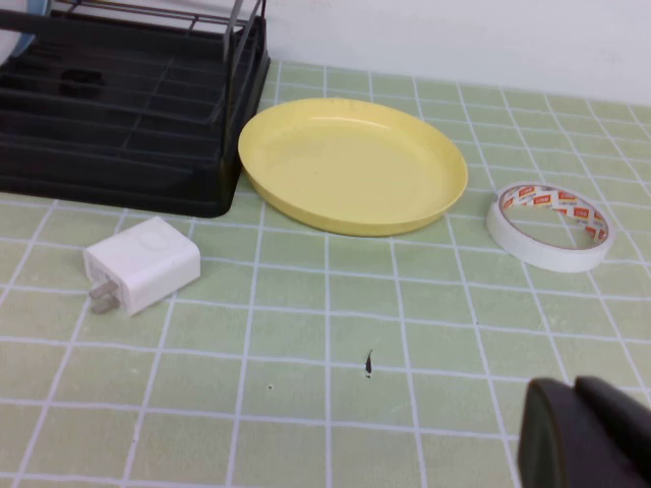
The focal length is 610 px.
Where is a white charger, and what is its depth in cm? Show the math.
Position in the image: (143, 263)
Edge pixels: (92, 289), (193, 242)
Span in the image = √((193 - 92)² + (289 - 242)²) = 111 px
Physical span ≈ 7.0 cm
Distance from the camera = focal length × physical span / span in the image = 610 × 7.0 / 111 = 38.5 cm
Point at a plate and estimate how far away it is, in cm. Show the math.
Position in the image: (349, 167)
Edge pixels: (239, 143), (462, 191)
Span in the image = √((462 - 239)² + (191 - 143)²) = 228 px
Physical span ≈ 19.3 cm
Distance from the camera = focal length × physical span / span in the image = 610 × 19.3 / 228 = 51.6 cm
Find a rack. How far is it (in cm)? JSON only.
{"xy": [125, 112], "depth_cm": 52.2}
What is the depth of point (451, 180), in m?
0.545
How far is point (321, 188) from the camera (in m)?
0.524
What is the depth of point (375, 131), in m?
0.608
